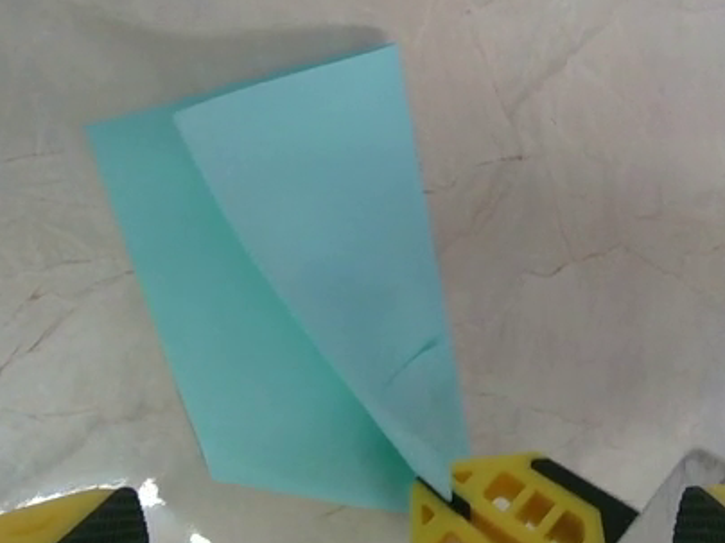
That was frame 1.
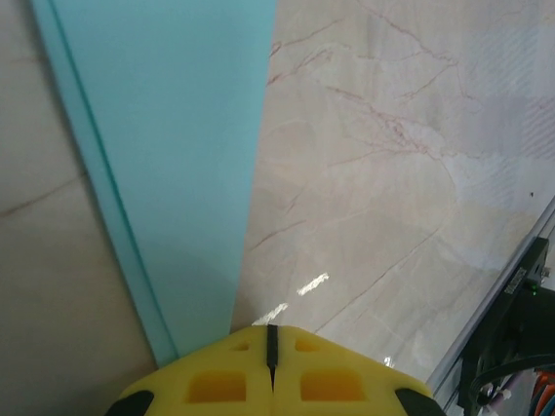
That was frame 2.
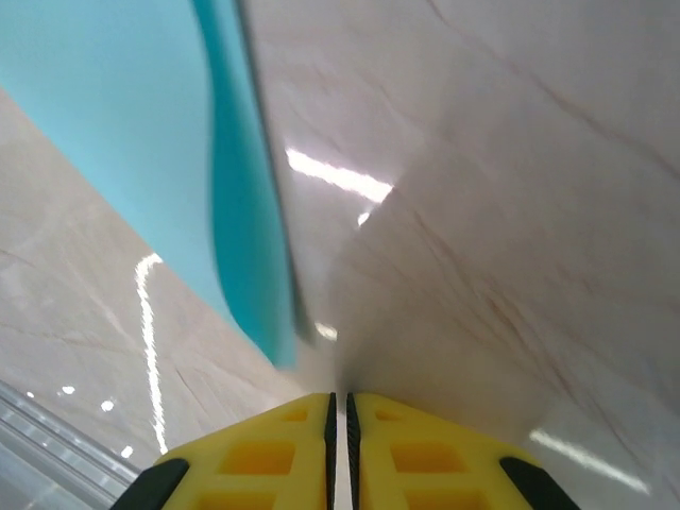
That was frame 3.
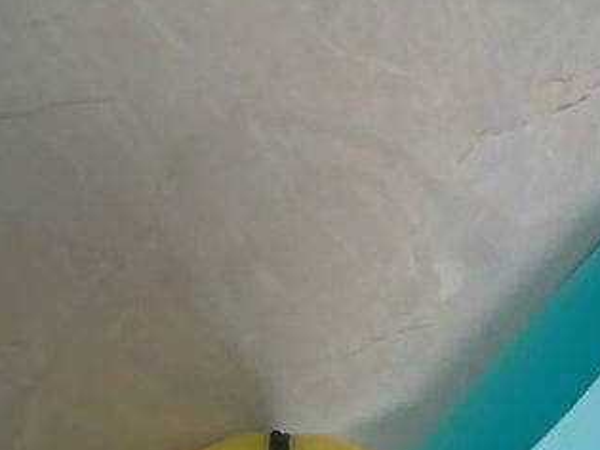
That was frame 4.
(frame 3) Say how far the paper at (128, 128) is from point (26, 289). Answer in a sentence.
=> My estimate is 9.5 cm.
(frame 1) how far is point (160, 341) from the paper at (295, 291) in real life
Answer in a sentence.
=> I'd say 4.2 cm.
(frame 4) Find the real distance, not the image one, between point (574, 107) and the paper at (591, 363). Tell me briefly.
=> Approximately 4.1 cm.
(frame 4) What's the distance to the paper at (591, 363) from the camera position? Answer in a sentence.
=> Its depth is about 12.3 cm.
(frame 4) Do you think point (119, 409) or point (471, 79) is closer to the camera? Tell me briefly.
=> point (119, 409)
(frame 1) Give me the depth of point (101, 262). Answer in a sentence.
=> It's 17.6 cm away.
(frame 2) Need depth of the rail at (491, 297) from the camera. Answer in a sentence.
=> Its depth is about 28.5 cm.
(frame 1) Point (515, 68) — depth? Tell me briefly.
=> Roughly 25.3 cm from the viewpoint.
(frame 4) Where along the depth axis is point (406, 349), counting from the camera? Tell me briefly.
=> Looks like 10.8 cm.
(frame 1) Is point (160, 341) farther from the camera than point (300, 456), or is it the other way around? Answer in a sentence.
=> Point (300, 456) is further away.
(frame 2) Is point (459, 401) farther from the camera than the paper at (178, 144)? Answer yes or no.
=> yes
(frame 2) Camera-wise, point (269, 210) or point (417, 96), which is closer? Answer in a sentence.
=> Point (269, 210) sits closer.
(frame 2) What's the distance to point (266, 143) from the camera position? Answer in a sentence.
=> I'd estimate 8.3 cm.
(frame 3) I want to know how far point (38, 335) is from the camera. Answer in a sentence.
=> Its depth is about 15.2 cm.
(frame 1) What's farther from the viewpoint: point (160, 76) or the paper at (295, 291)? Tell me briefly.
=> Looks like the paper at (295, 291).
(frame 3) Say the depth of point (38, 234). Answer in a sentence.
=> I'd estimate 11.7 cm.
